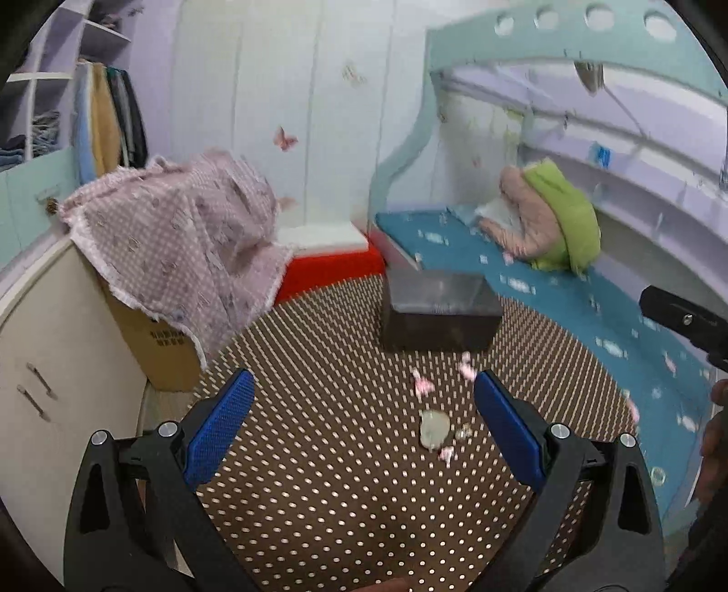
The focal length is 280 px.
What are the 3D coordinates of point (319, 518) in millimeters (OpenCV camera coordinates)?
(-36, 178, 166)

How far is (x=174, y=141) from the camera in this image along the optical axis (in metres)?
1.01

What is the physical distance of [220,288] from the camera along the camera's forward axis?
0.77 meters

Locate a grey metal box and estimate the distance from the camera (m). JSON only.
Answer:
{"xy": [439, 309], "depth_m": 0.302}

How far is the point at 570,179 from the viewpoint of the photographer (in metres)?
1.31

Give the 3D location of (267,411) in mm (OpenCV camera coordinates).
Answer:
(-97, 119, 250)

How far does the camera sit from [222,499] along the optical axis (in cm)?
16.3

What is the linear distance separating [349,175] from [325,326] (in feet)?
4.30

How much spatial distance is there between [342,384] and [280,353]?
0.09m

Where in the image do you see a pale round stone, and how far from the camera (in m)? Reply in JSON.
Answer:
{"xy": [434, 427], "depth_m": 0.241}

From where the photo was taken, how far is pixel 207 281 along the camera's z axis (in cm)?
71.1

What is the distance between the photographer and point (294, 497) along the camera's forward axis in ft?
0.59

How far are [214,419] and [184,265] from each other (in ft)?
2.53

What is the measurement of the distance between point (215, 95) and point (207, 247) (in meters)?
0.94

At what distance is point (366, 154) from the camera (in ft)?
4.69

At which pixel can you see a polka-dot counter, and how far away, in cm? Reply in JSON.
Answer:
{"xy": [318, 478], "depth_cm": 19.7}

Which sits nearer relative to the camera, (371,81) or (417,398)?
(417,398)

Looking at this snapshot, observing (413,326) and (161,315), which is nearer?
(413,326)

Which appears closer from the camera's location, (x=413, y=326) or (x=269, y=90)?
(x=413, y=326)

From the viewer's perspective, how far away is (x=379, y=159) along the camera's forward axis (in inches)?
57.79
